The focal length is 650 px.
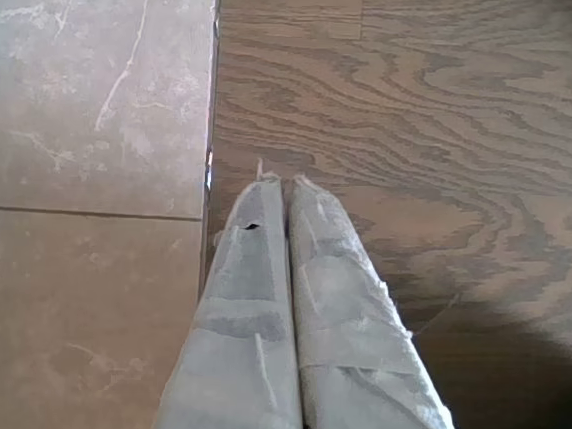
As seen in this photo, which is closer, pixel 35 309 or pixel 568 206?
pixel 35 309

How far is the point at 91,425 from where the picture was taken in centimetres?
58.6

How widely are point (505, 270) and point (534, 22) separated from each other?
227mm

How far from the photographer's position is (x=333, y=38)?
1.970 ft

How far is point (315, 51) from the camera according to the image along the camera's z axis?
1.967 ft

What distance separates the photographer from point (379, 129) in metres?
0.605

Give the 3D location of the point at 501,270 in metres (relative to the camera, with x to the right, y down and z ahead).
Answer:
(0.198, 0.053, 0.617)

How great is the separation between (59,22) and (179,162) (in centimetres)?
17.0

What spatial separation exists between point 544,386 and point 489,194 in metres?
0.188

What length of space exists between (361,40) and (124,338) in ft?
1.150

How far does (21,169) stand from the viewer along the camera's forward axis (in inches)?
22.74

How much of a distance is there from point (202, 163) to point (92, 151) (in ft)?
0.335

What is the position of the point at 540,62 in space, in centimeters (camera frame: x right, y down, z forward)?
(23.0, -13.8, 61.4)

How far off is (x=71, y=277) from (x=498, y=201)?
401 mm

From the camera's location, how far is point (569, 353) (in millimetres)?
624

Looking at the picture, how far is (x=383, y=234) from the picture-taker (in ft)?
1.995

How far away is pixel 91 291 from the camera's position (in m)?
0.584

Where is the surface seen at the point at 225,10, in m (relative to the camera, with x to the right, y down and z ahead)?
(-0.056, -0.186, 0.593)

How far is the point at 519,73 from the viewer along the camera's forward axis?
24.12 inches
